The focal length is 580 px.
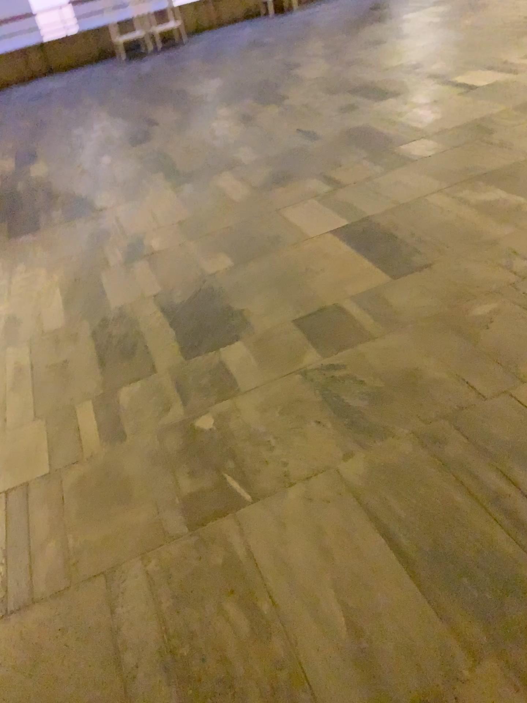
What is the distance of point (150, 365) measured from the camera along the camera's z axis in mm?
2205

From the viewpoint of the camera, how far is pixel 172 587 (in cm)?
141

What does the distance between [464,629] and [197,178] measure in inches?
130

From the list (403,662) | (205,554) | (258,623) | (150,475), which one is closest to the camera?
(403,662)

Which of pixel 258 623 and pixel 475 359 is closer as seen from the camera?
pixel 258 623

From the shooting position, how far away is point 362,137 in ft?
12.9

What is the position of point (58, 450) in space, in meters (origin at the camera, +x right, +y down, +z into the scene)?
(-0.68, 0.35, 1.93)

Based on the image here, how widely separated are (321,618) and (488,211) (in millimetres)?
2038

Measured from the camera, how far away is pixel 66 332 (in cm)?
255

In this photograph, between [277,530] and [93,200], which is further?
[93,200]

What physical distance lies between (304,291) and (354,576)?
133 centimetres

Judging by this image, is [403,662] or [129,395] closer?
[403,662]

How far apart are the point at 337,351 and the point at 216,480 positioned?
2.15 ft

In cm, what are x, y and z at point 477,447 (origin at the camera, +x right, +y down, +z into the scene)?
(58, 28, 156)

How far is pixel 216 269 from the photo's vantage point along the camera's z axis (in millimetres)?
2752

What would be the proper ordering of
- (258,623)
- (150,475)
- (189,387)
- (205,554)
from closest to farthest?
(258,623) → (205,554) → (150,475) → (189,387)

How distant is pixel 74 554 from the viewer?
5.10 ft

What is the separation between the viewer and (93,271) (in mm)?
3016

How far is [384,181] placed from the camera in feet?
10.5

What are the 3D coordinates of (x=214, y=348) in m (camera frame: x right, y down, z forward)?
(-0.18, 0.02, 2.21)

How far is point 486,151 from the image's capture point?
3.27 meters

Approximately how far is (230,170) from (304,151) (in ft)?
1.72

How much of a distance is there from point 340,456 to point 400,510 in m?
0.25
